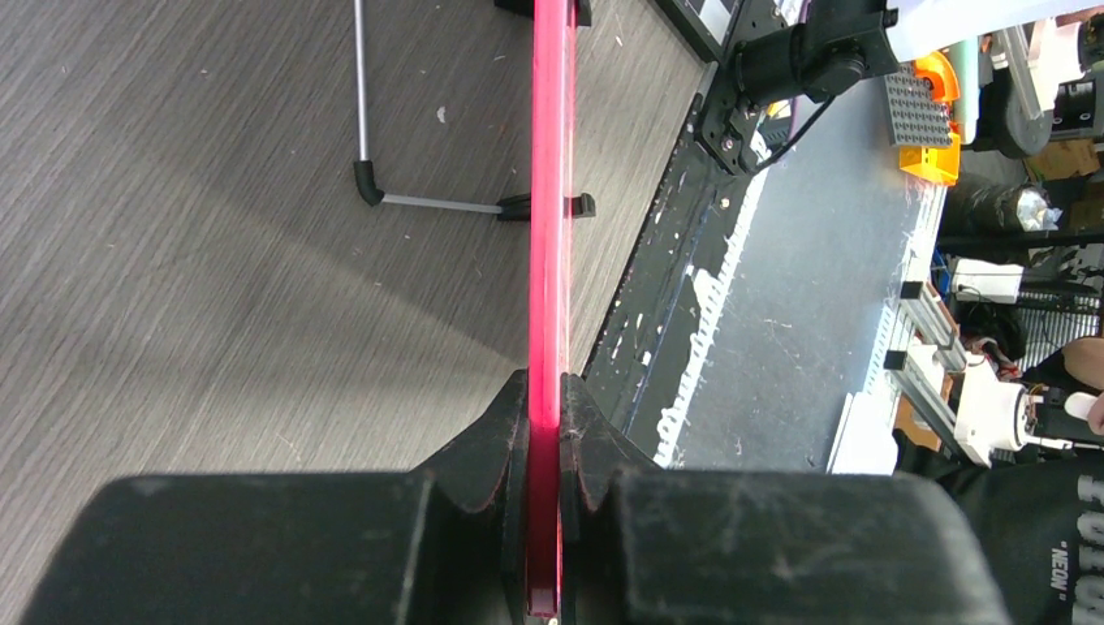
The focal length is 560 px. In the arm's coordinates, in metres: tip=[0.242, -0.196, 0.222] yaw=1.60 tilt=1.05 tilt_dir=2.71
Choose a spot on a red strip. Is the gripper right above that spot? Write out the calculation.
Red strip: pixel (553, 64)
Spot straight below the gripper: (321, 353)
Error right in the picture ≈ -0.026 m (as if seen from straight overhead; perspective puts the point's pixel right of the landing spot)
Error up in the picture ≈ 0.063 m
Picture right, in the arm's axes = (cos(yaw), sin(yaw)) = (cos(1.60), sin(1.60)) = (-0.029, 1.000)
Picture up, in the arm's axes = (-sin(yaw), cos(yaw)) = (-1.000, -0.029)
Move = error right * picture right + error up * picture up = -0.026 * (-0.029, 1.000) + 0.063 * (-1.000, -0.029) = (-0.062, -0.028) m
New position = tip + move = (0.242, -0.196) + (-0.062, -0.028) = (0.180, -0.224) m
Length of the move = sqrt((-0.062)^2 + (-0.028)^2) = 0.068 m
Lined up (within 0.02 m)? 0.068 >= 0.02, so no
